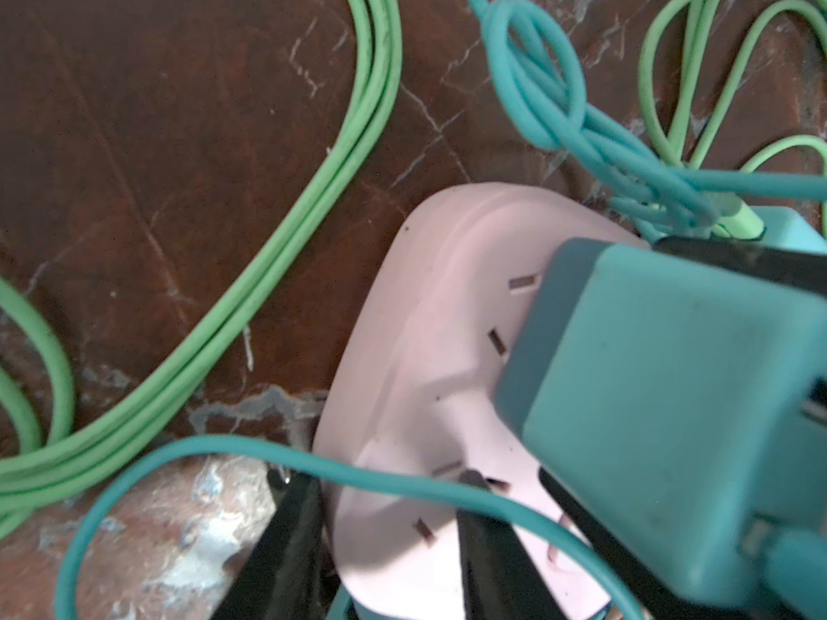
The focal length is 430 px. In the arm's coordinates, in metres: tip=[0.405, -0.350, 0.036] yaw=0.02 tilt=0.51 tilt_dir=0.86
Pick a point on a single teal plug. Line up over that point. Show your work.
Single teal plug: at (694, 401)
Where the gripper would land: (386, 500)
Error right in the picture ≈ 0.027 m
Error up in the picture ≈ 0.034 m
Picture right, in the arm's axes = (cos(yaw), sin(yaw)) = (cos(0.02), sin(0.02)) = (1.000, 0.020)
Picture up, in the arm's axes = (-sin(yaw), cos(yaw)) = (-0.020, 1.000)
Move = error right × picture right + error up × picture up = 0.027 × (1.000, 0.020) + 0.034 × (-0.020, 1.000) = (0.026, 0.035) m
Goal = tip + move = (0.405, -0.350) + (0.026, 0.035) = (0.431, -0.315) m
Length of the move = √(0.026² + 0.035²) = 0.044 m
Already lined up (within 0.02 m)? 0.044 ≥ 0.02, so no
